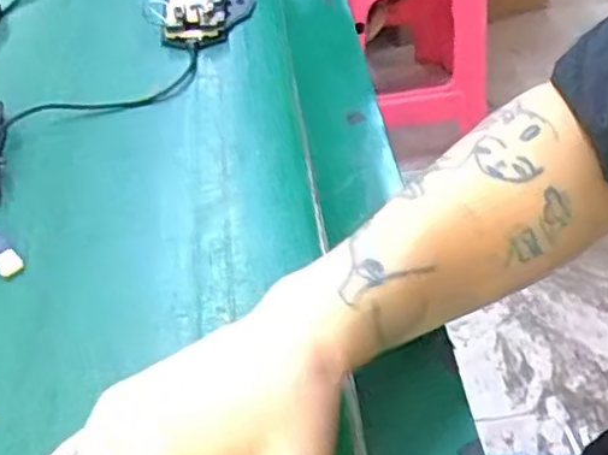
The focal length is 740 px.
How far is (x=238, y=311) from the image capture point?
15.43 inches

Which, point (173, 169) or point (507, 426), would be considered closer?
point (173, 169)

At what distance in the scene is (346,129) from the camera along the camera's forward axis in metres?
0.501

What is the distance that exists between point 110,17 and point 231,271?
11.52 inches

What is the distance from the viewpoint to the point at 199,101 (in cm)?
52.5

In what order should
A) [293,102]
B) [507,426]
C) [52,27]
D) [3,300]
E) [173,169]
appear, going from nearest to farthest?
1. [3,300]
2. [173,169]
3. [293,102]
4. [52,27]
5. [507,426]

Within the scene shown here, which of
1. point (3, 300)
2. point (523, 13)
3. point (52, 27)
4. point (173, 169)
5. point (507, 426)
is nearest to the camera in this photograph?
point (3, 300)

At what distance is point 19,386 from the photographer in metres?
0.363

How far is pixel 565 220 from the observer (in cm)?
35.1

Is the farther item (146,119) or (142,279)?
(146,119)

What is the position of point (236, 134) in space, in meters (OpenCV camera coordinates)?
(-0.045, -0.063, 0.493)

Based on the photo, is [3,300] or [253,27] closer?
[3,300]

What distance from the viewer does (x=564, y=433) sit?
113.4 centimetres

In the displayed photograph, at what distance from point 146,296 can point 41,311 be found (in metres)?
0.054

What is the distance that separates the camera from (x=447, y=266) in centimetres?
31.2

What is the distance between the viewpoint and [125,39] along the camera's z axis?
0.573 meters

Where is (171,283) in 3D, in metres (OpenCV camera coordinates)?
(-0.072, 0.030, 0.406)

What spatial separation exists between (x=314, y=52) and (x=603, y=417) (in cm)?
85.4

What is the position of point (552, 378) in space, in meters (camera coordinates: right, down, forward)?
(0.408, 0.248, 1.205)

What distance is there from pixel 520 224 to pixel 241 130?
22.1 centimetres

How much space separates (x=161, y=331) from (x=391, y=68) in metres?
1.518

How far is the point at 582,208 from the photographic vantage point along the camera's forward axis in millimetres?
355

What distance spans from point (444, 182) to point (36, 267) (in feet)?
0.768
